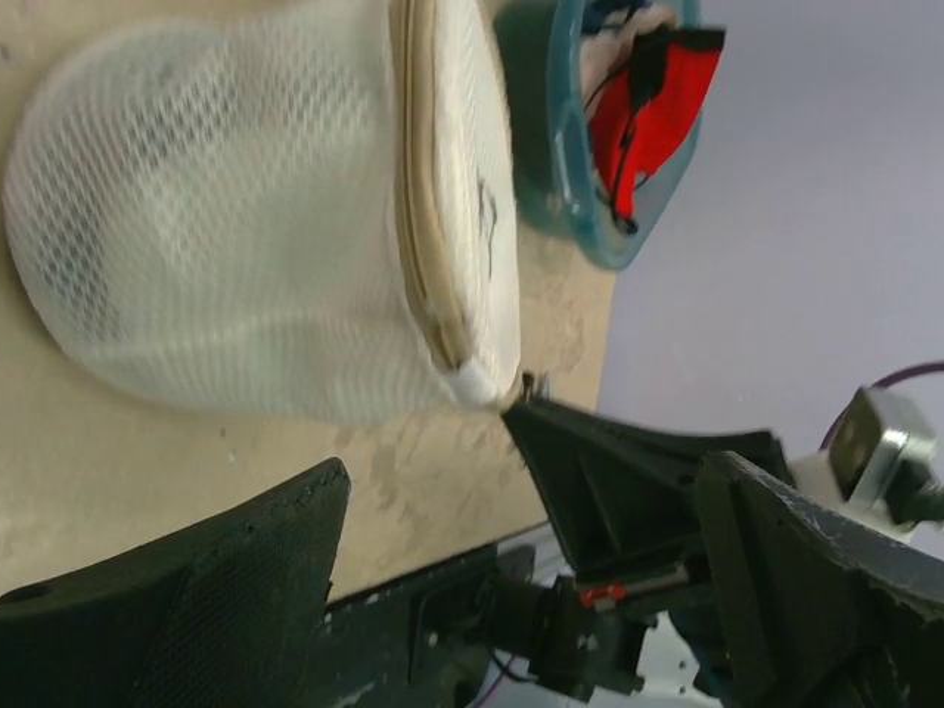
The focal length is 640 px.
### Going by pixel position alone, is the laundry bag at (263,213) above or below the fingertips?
above

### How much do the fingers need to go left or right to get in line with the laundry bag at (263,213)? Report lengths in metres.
left by 0.084

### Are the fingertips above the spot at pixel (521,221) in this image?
no

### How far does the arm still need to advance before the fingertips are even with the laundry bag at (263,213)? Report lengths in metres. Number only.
0.080

